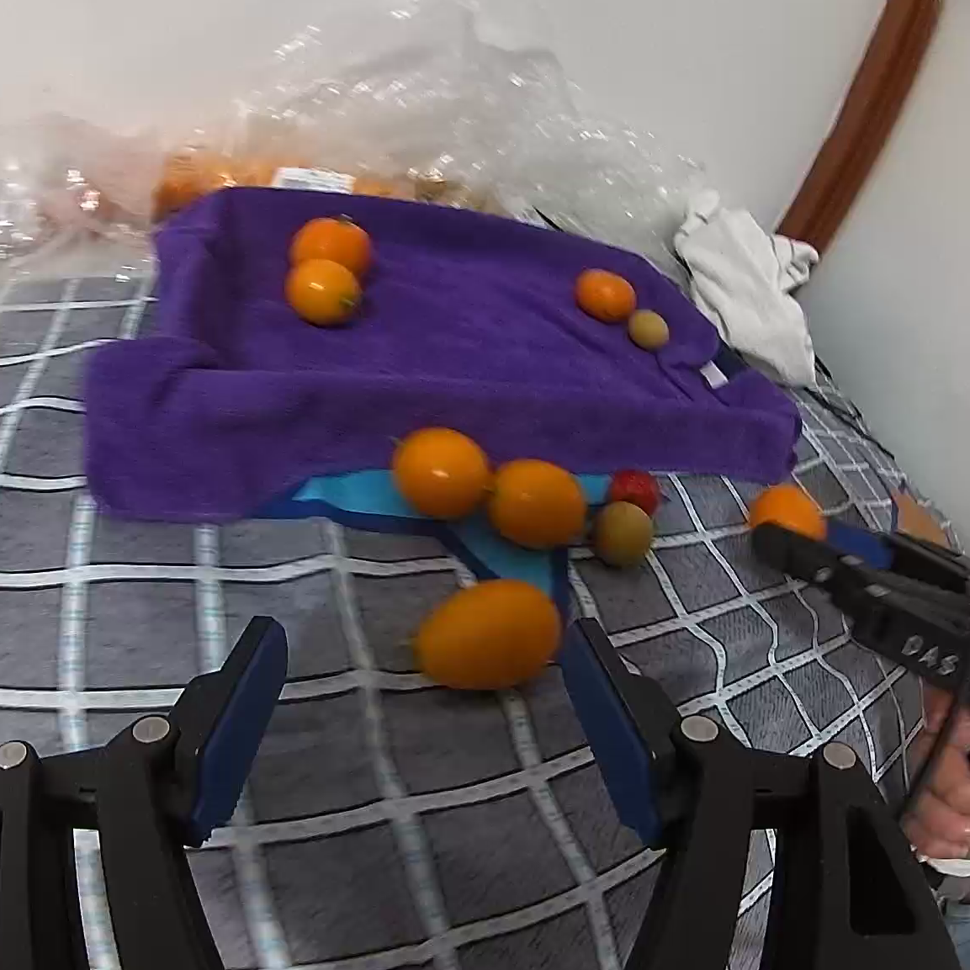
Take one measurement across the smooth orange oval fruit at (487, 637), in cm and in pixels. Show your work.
Real span ≈ 3.0 cm
Opposite edges: (481, 583), (494, 688)
Span in pixels = sqrt((494 - 481)^2 + (688 - 583)^2) = 106 px
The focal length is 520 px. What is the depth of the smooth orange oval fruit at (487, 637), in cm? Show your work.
Depth = focal length * real span / span in pixels = 520 * 3.0 / 106 = 14.7 cm
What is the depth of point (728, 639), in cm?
17.7
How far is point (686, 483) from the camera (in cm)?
24.0
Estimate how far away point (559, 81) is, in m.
0.36
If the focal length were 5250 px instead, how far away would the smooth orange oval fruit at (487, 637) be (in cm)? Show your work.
Depth = focal length * real span / span in pixels = 5250 * 3.0 / 106 = 148.6 cm
